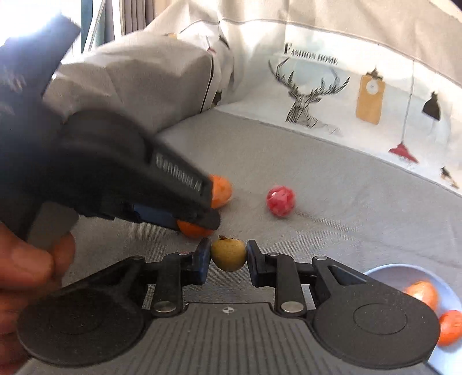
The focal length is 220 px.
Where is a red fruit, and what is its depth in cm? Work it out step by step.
Location: (281, 197)
Opposite edges: (280, 186), (280, 217)
Size in pixels = 217 - 186 = 31 px
Real size ~ 3.2 cm
Depth = focal length * real size / size in pixels = 220 * 3.2 / 31 = 22.7 cm
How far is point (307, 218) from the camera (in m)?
0.23
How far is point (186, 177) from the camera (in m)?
0.11
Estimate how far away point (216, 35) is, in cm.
43.2
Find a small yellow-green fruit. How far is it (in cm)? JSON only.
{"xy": [228, 253], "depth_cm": 12.1}
